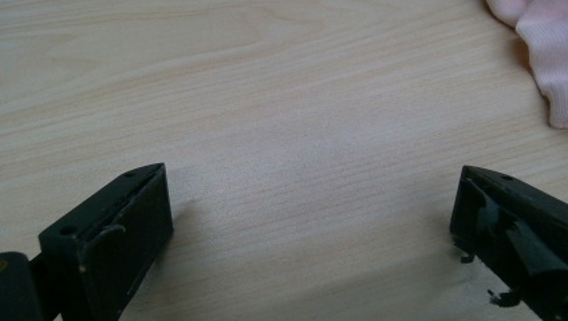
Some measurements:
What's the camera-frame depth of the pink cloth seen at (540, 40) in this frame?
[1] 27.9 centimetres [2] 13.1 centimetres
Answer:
[2] 13.1 centimetres
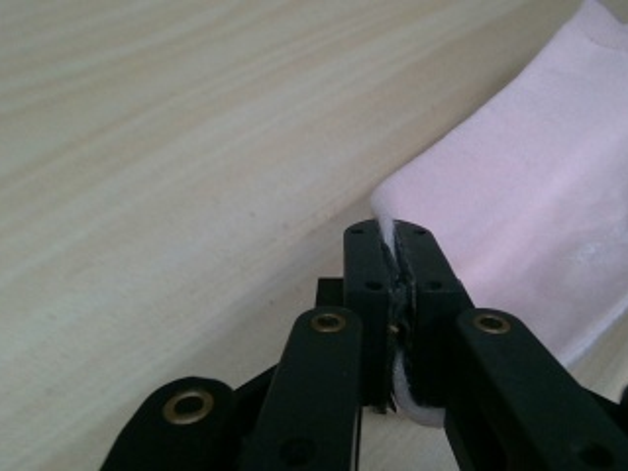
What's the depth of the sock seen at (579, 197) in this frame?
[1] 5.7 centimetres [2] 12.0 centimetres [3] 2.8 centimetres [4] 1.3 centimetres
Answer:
[2] 12.0 centimetres
